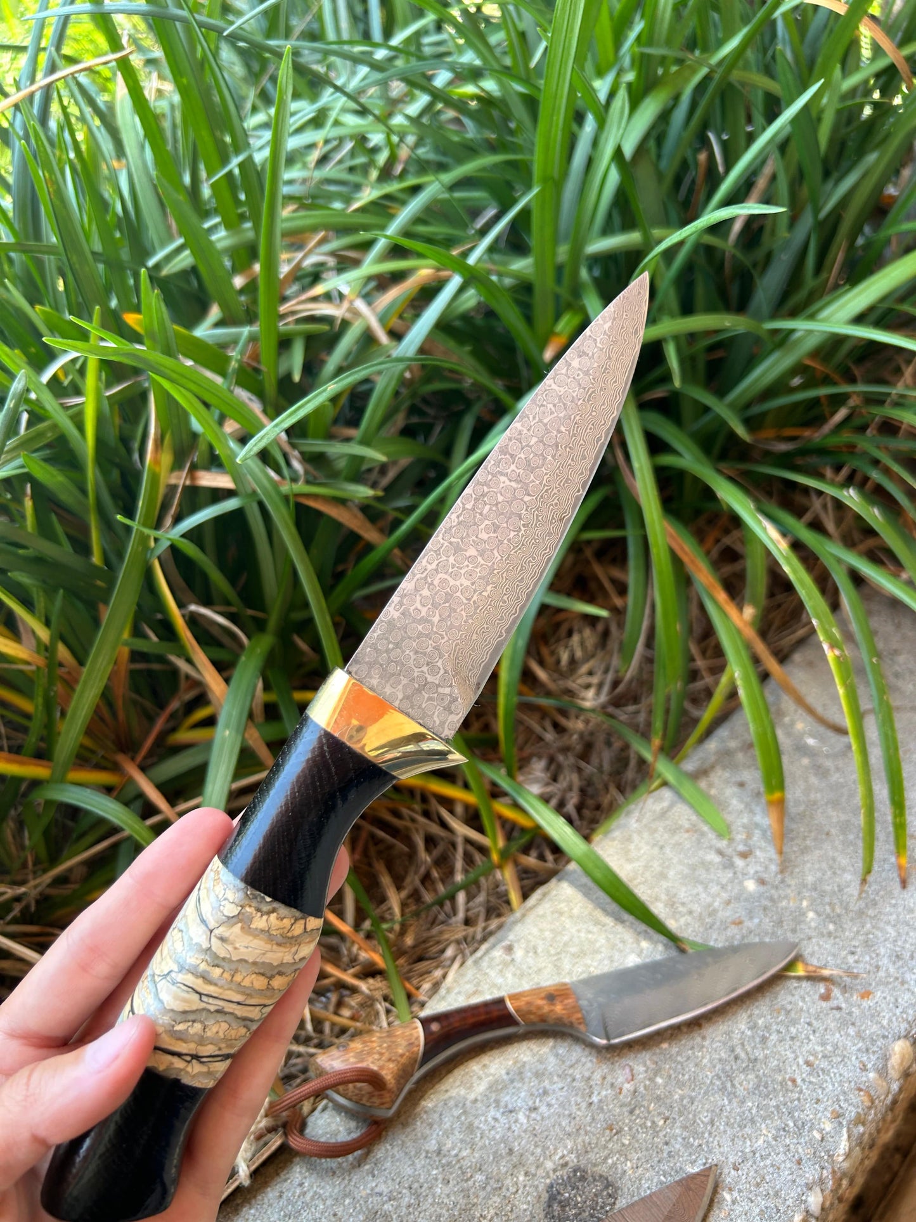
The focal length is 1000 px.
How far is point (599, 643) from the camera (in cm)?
49.6
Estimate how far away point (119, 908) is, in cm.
33.4
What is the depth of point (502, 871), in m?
0.43
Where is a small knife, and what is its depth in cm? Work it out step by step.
Pixel: (542, 1012)
Endpoints: (293, 1129), (795, 950)
Apparent size = √((795 − 293)² + (1129 − 950)²) = 533 px
Actual size ≈ 19.6 cm
Depth = focal length × actual size ÷ apparent size = 1000 × 19.6 ÷ 533 = 36.8 cm
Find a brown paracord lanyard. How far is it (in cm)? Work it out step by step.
Pixel: (320, 1089)
Endpoints: (286, 1134), (386, 1083)
Apparent size = √((386 − 286)² + (1134 − 1083)²) = 112 px
Actual size ≈ 3.9 cm
Depth = focal length × actual size ÷ apparent size = 1000 × 3.9 ÷ 112 = 34.8 cm
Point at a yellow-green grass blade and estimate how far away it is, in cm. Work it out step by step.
Pixel: (809, 602)
Endpoints: (658, 418), (871, 869)
Apparent size = √((871 − 658)² + (869 − 418)²) = 499 px
Actual size ≈ 19.3 cm
Depth = focal length × actual size ÷ apparent size = 1000 × 19.3 ÷ 499 = 38.7 cm
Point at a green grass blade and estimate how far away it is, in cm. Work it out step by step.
Pixel: (272, 237)
Endpoints: (269, 413), (287, 47)
Apparent size = √((287 − 269)² + (413 − 47)²) = 366 px
Actual size ≈ 13.7 cm
Depth = focal length × actual size ÷ apparent size = 1000 × 13.7 ÷ 366 = 37.4 cm
